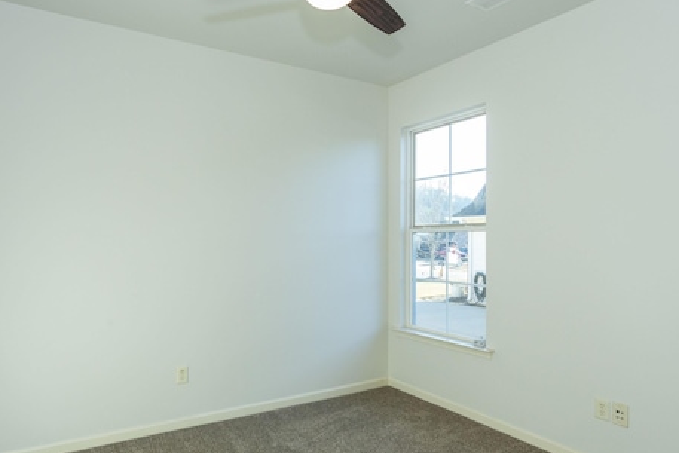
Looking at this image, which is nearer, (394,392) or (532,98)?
(532,98)

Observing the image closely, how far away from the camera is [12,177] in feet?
8.25

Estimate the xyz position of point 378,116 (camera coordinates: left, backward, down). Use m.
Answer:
(-0.31, -4.08, -0.93)

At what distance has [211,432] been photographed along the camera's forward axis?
115 inches

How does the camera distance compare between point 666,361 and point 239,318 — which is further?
point 239,318

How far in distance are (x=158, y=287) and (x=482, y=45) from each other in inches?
106

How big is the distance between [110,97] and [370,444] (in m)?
2.69

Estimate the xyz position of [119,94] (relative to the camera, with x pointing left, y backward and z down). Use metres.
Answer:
(1.38, -2.87, -0.82)

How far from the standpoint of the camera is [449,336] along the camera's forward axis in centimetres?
360

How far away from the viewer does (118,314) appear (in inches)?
110

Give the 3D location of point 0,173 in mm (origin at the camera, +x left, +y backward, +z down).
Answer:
(1897, -2481, -298)

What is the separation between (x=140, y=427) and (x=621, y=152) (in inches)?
128

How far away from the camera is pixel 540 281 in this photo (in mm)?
2970

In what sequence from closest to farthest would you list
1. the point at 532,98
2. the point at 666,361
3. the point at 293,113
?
the point at 666,361, the point at 532,98, the point at 293,113

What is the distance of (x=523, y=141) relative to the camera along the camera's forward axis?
10.1 feet

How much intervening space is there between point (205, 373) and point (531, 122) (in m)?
2.69

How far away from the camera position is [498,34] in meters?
3.15

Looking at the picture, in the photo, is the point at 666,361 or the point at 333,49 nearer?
the point at 666,361

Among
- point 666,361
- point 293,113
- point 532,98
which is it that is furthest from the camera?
point 293,113

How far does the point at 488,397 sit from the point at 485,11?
8.01 ft

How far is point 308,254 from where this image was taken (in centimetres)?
362

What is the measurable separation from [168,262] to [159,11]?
151 cm

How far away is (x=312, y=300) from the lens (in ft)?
11.9
